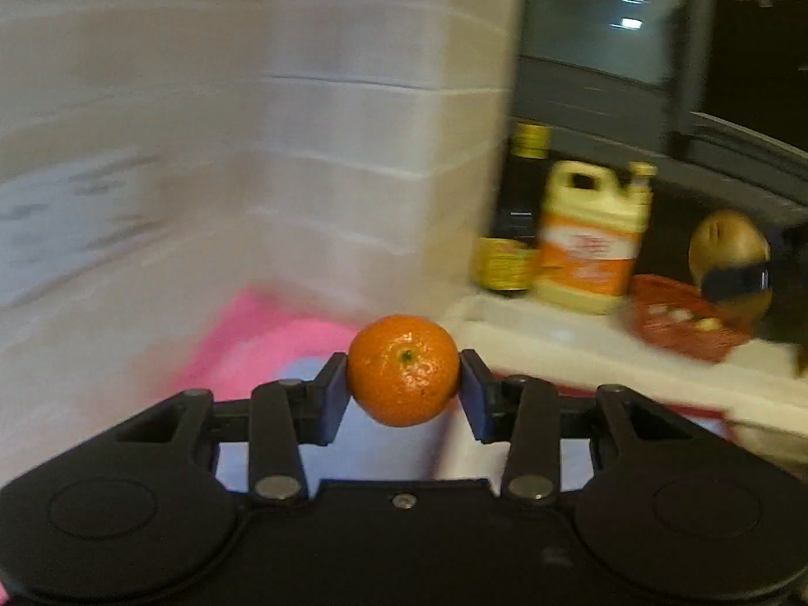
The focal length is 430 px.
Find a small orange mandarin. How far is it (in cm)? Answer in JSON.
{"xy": [404, 369], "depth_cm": 12.9}
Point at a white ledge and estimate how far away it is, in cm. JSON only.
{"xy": [565, 345], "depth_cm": 64.7}
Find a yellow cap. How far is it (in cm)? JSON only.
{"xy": [531, 140], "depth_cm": 59.8}
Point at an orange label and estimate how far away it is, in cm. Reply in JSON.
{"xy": [591, 237], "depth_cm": 60.2}
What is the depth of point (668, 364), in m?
0.586
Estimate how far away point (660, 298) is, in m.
0.623
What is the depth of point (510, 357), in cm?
61.8
